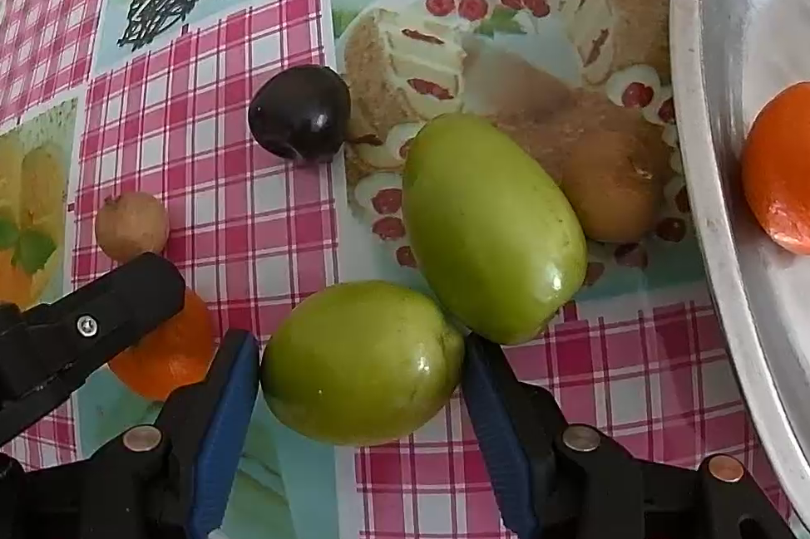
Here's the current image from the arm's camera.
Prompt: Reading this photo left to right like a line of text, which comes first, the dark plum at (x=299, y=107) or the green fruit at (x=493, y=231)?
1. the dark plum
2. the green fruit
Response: 1

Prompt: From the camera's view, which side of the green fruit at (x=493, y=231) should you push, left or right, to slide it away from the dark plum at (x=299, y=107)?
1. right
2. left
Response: 2

